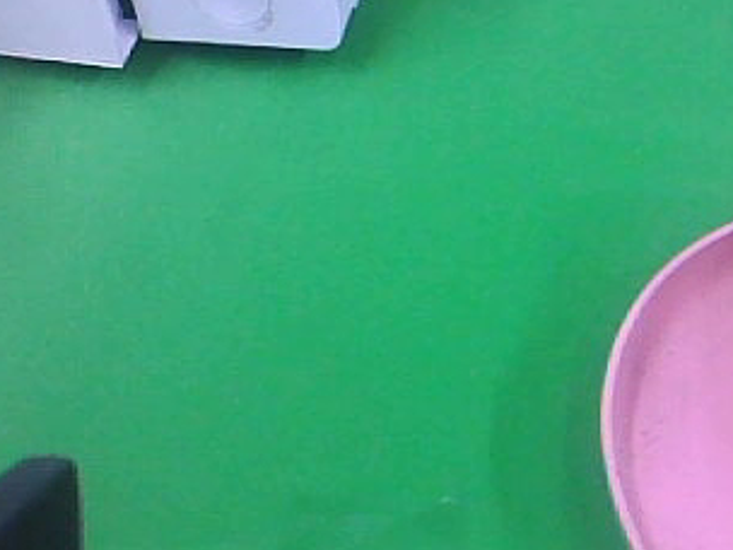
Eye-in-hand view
Depth reading at the point at <102, 502> (inches)? Format: JSON

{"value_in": 16.5}

Looking at this photo, is the point at <654, 406> or the point at <541, 37> farther from where the picture was taken? Format: JSON

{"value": "point at <541, 37>"}

Find the depth of the point at <8, 394>. I need it in inches. Format: JSON

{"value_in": 17.9}

Tell me how far into the scene the point at <25, 329> sits, measured from the camera. I need it in inches. Format: JSON

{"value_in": 18.6}

Please estimate how far the point at <654, 406> lies from the point at <8, 394>. I need it in inches. Format: JSON

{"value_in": 9.3}

